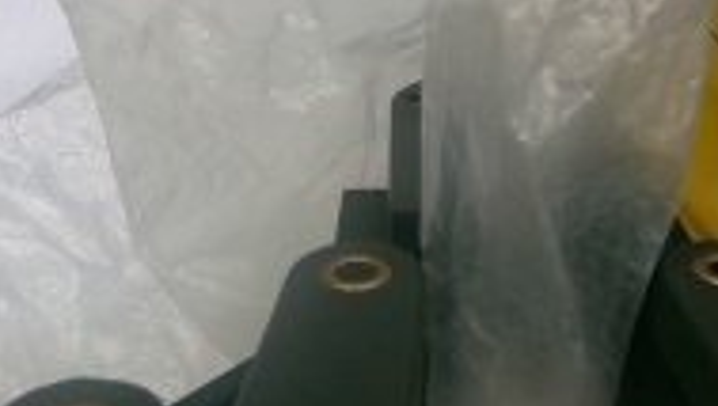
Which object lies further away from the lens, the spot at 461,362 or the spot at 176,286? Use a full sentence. Depth comparison of the spot at 461,362 and the spot at 176,286: the farther is the spot at 176,286.
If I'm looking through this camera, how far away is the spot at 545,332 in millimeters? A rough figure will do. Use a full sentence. Relative to the camera, the spot at 545,332 sits at a depth of 85 mm.
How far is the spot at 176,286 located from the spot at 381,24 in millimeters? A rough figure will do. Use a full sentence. The vector from the spot at 176,286 to the spot at 381,24 has a length of 69 mm.
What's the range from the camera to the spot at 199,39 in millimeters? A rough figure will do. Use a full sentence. The distance from the camera to the spot at 199,39 comes out to 186 mm.
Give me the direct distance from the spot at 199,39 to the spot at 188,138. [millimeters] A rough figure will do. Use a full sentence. The segment joining the spot at 199,39 and the spot at 188,138 has a length of 23 mm.
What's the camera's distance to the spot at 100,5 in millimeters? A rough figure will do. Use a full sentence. Along the camera's viewing axis, the spot at 100,5 is 194 mm out.
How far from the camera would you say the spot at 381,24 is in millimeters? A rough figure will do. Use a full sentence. The spot at 381,24 appears at a camera distance of 178 mm.
